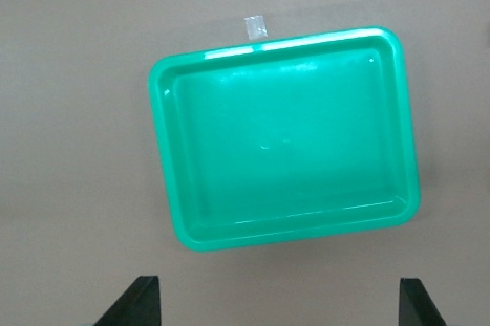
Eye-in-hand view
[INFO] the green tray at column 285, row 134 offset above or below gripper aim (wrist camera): Up 1.0 inches
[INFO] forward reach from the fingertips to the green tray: 15.8 inches
